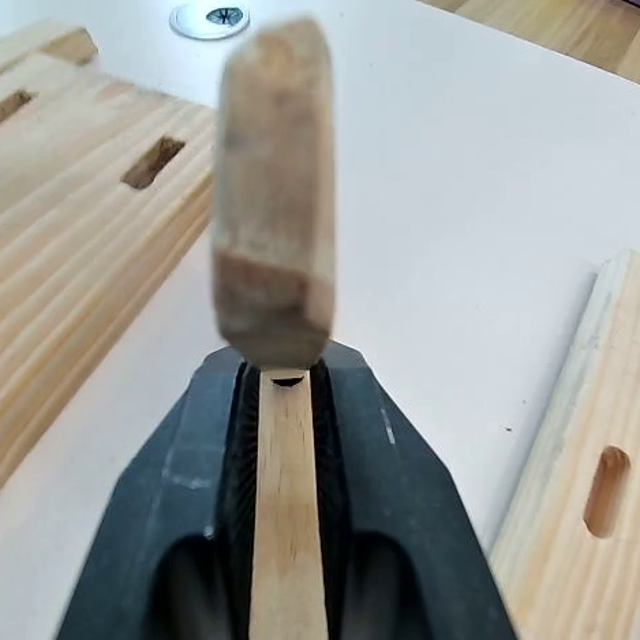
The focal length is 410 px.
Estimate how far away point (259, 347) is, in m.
0.060
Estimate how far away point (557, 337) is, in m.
0.186
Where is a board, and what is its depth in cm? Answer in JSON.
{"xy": [576, 541], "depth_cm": 13.1}
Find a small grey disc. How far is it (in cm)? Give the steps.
Location: (204, 19)
Edges: (169, 20), (249, 20)
Apparent size = 249 − 169 = 80 px
Actual size ≈ 6.0 cm
Depth = focal length × actual size / apparent size = 410 × 6.0 / 80 = 30.8 cm
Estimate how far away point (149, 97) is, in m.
0.223
